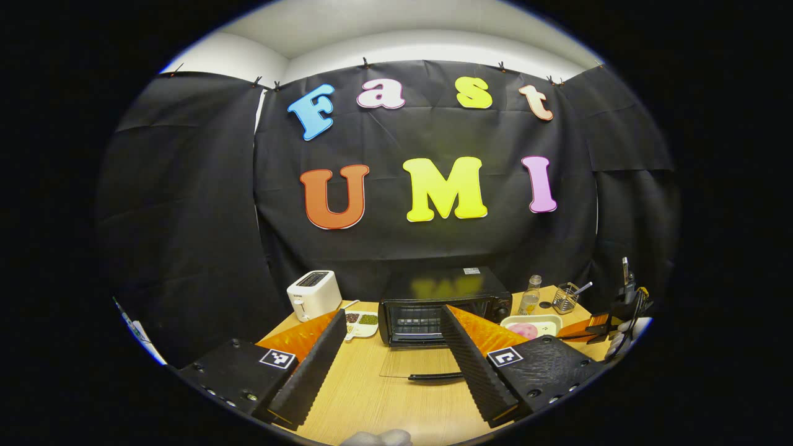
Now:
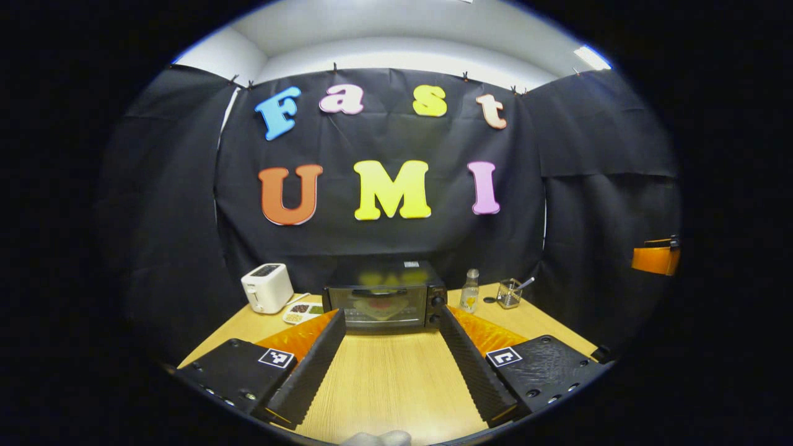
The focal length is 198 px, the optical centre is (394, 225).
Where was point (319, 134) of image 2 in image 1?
[361, 132]
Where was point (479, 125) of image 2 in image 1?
[527, 117]
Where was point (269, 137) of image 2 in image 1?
[307, 138]
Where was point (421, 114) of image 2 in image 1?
[467, 107]
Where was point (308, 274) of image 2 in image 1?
[358, 281]
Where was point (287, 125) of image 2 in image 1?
[325, 124]
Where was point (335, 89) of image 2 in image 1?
[371, 84]
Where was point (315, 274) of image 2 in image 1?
[366, 281]
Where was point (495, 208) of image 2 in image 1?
[553, 206]
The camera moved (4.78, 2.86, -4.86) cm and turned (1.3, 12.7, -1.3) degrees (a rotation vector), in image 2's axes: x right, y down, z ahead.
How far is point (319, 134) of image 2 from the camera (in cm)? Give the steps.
In image 1: (361, 132)
Lens distortion: too large to triangulate
Depth by eye ≈ 77.5 cm
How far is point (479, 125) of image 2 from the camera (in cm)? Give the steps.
In image 1: (527, 117)
Lens distortion: too large to triangulate
Depth by eye ≈ 83.9 cm
